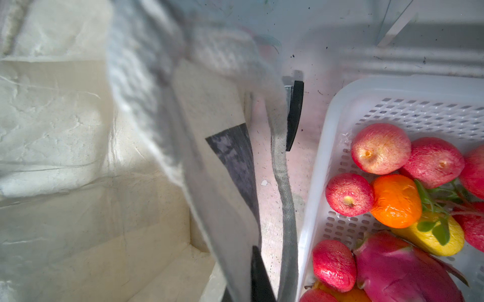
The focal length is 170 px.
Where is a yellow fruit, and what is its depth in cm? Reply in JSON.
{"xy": [424, 239], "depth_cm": 20.5}
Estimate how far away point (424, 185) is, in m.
0.207
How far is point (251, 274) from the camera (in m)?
0.073
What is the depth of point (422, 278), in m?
0.180
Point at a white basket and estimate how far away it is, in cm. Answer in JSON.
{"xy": [434, 106], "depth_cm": 16.5}
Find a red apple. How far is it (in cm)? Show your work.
Pixel: (380, 145)
Endpoints: (381, 123), (381, 174)
Span in the image = 174 − 123 = 51 px
Real span ≈ 5.8 cm
Distance from the camera = focal length × real span ÷ span in the image = 170 × 5.8 ÷ 51 = 19.3 cm
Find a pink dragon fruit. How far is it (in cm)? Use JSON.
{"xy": [399, 275], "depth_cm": 18.7}
